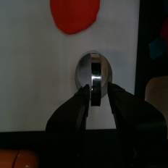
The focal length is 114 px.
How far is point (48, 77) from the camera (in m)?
0.195
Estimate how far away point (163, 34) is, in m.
0.192
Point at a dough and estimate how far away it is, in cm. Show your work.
Location: (75, 9)
Endpoints: (51, 8), (98, 8)
Span in the image = 98 - 51 = 47 px
Real span ≈ 7.6 cm
Distance = focal length · real span / span in the image = 114 · 7.6 / 47 = 18.4 cm
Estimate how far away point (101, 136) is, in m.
0.214
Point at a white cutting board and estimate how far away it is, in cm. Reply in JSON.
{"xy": [29, 69], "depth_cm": 19.1}
